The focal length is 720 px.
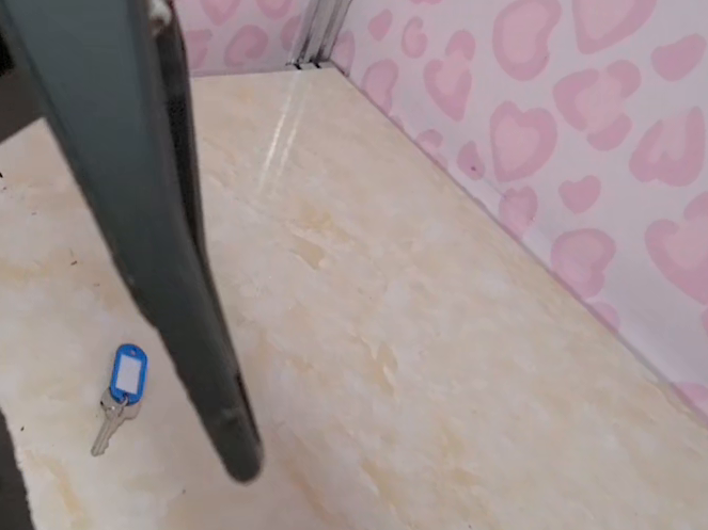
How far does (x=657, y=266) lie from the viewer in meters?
0.702

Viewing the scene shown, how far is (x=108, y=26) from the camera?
2.98 inches

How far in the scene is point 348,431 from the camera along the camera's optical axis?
1.629 ft

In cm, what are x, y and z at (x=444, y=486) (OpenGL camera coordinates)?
(5.2, -13.7, -49.6)

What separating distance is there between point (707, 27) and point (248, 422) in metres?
0.652

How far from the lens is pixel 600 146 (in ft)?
2.378

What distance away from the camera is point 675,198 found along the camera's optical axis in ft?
2.252

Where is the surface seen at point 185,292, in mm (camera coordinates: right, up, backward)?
(-20, -3, -83)

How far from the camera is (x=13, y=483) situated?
0.323 ft

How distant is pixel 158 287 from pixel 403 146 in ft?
2.425

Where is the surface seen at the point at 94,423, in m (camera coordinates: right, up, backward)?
(-0.159, -0.092, -0.415)

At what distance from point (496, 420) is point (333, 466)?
0.470 feet

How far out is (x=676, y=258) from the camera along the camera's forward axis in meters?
0.692

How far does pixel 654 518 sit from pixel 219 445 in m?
0.526

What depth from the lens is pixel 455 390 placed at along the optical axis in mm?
566

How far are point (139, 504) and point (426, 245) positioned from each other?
0.380 metres

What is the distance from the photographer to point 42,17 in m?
0.074

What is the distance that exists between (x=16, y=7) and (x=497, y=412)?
52.8 cm
